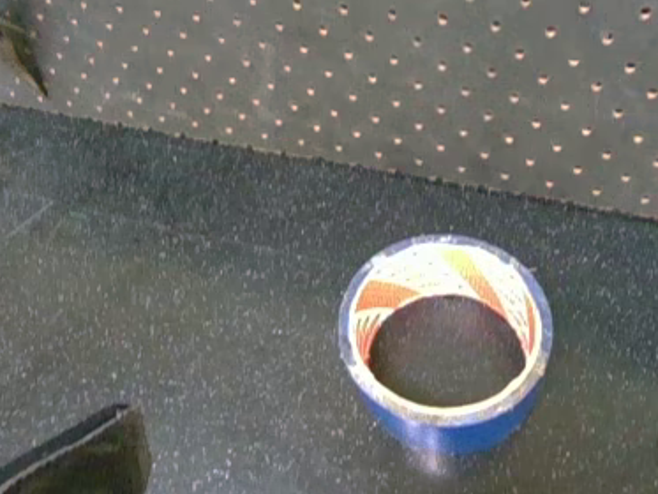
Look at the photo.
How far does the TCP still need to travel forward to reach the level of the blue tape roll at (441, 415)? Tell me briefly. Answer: 9.2 centimeters ahead.
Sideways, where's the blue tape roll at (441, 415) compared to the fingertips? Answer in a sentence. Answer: My estimate is 1.3 centimeters right.
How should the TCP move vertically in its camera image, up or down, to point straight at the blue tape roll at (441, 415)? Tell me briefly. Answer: Direction: down.
